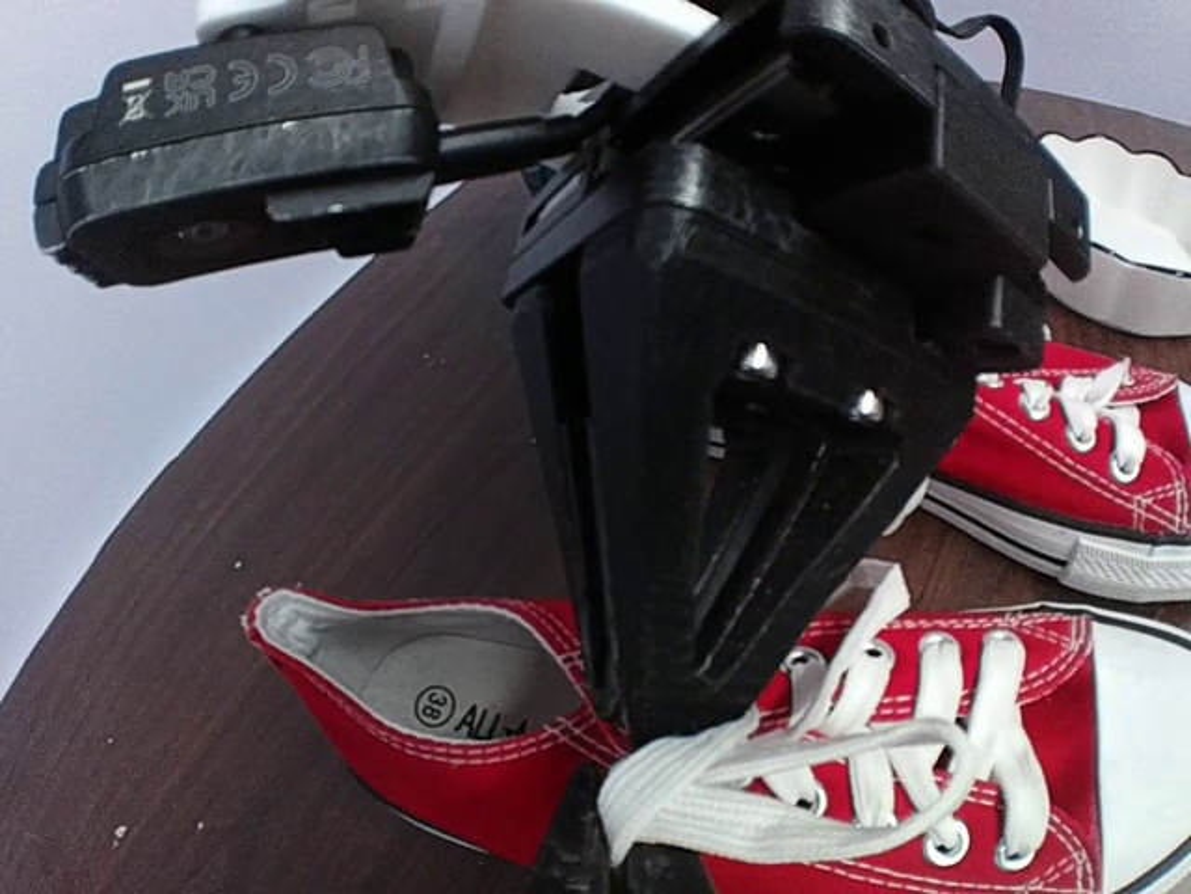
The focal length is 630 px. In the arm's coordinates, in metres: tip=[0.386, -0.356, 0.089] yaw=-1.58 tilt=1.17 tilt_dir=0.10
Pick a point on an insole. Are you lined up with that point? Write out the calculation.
Insole: at (443, 684)
Going straight down, the gripper lands at: (688, 845)
Offset right in the picture ~ -0.066 m
Offset up in the picture ~ 0.044 m
Picture right, in the arm's axes = (cos(yaw), sin(yaw)) = (cos(-1.58), sin(-1.58)) = (-0.009, -1.000)
Picture up, in the arm's axes = (-sin(yaw), cos(yaw)) = (1.000, -0.009)
Move = offset right * picture right + offset up * picture up = -0.066 * (-0.009, -1.000) + 0.044 * (1.000, -0.009) = (0.045, 0.066) m
New position = tip + move = (0.386, -0.356) + (0.045, 0.066) = (0.431, -0.290) m
Length of the move = sqrt(0.045**2 + 0.066**2) = 0.080 m
Lined up (within 0.02 m)? 0.080 >= 0.02, so no
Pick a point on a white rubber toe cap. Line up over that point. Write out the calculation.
White rubber toe cap: at (1143, 660)
Going straight down, the gripper lands at: (688, 845)
Offset right in the picture ~ 0.116 m
Offset up in the picture ~ 0.014 m
Picture right, in the arm's axes = (cos(yaw), sin(yaw)) = (cos(-1.58), sin(-1.58)) = (-0.009, -1.000)
Picture up, in the arm's axes = (-sin(yaw), cos(yaw)) = (1.000, -0.009)
Move = offset right * picture right + offset up * picture up = 0.116 * (-0.009, -1.000) + 0.014 * (1.000, -0.009) = (0.013, -0.116) m
New position = tip + move = (0.386, -0.356) + (0.013, -0.116) = (0.399, -0.472) m
Length of the move = sqrt(0.013**2 + (-0.116)**2) = 0.117 m
Already lined up (within 0.02 m)? 0.117 >= 0.02, so no
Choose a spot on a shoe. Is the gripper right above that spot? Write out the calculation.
Shoe: at (1065, 475)
Going straight down, the gripper lands at: (688, 845)
Offset right in the picture ~ 0.117 m
Offset up in the picture ~ 0.070 m
Picture right, in the arm's axes = (cos(yaw), sin(yaw)) = (cos(-1.58), sin(-1.58)) = (-0.009, -1.000)
Picture up, in the arm's axes = (-sin(yaw), cos(yaw)) = (1.000, -0.009)
Move = offset right * picture right + offset up * picture up = 0.117 * (-0.009, -1.000) + 0.070 * (1.000, -0.009) = (0.069, -0.118) m
New position = tip + move = (0.386, -0.356) + (0.069, -0.118) = (0.455, -0.474) m
Length of the move = sqrt(0.069**2 + (-0.118)**2) = 0.137 m
Lined up (within 0.02 m)? 0.137 >= 0.02, so no
